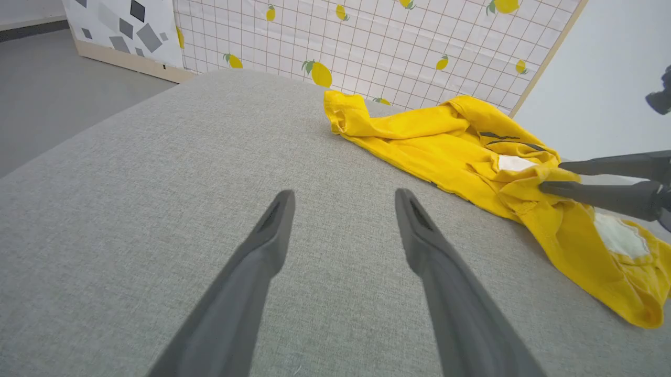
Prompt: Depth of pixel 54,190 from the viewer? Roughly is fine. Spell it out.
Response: Nineteen centimetres.

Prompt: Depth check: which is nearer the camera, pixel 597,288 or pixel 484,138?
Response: Pixel 597,288.

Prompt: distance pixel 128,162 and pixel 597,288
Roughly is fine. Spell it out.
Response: Forty-two centimetres.

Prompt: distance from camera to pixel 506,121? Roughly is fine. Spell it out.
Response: Thirty-two centimetres.

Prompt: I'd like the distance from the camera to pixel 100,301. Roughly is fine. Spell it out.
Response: Fifteen centimetres.

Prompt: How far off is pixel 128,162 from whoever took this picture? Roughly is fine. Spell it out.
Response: Twenty-three centimetres.

